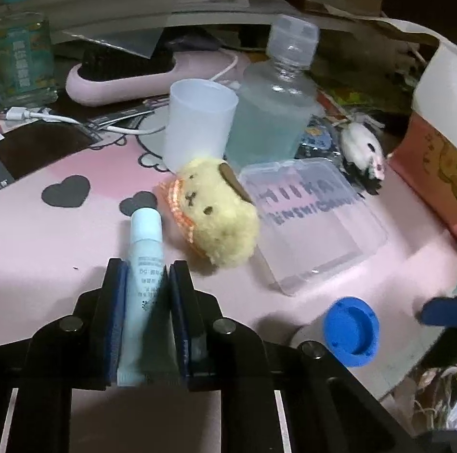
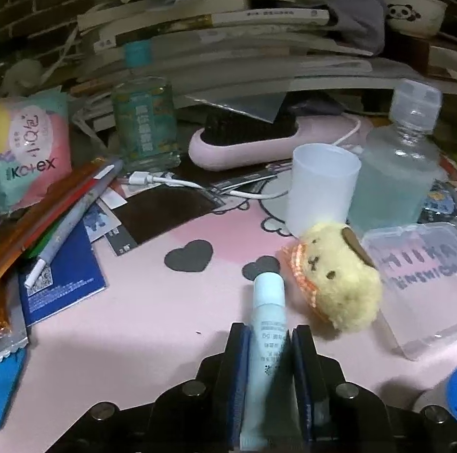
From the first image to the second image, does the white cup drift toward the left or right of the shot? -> Right
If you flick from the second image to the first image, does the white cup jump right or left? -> Left
